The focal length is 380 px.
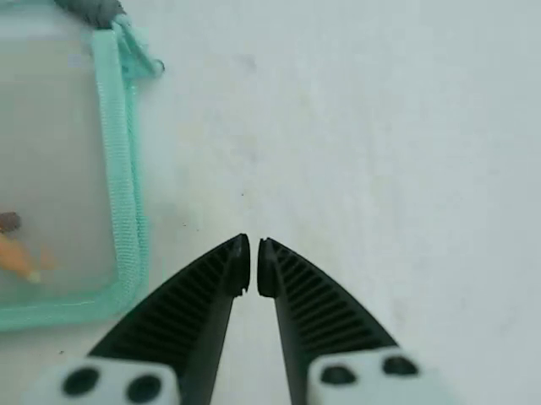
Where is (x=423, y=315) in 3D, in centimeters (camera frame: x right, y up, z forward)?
(7.3, -5.7, 19.4)

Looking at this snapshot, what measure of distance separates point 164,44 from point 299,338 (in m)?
0.17

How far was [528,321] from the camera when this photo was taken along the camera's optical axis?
0.638ft

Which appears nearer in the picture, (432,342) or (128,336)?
(128,336)

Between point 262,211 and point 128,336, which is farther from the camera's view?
point 262,211

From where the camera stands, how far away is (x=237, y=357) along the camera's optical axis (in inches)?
7.47

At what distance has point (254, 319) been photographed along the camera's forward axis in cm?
19.1

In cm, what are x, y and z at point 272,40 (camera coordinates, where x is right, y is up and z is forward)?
(-0.4, 8.5, 19.9)

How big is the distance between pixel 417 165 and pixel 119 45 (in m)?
0.16

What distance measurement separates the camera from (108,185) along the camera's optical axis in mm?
180

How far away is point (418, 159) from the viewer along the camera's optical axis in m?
0.20

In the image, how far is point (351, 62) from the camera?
20.0cm

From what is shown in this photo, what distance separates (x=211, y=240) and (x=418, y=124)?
122 mm

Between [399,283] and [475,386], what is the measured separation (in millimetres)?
63

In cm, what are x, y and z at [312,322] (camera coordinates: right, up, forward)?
(0.8, -3.0, 9.6)

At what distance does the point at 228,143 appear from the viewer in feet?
0.64

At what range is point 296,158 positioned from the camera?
0.645 feet

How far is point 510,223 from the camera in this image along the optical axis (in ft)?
0.65
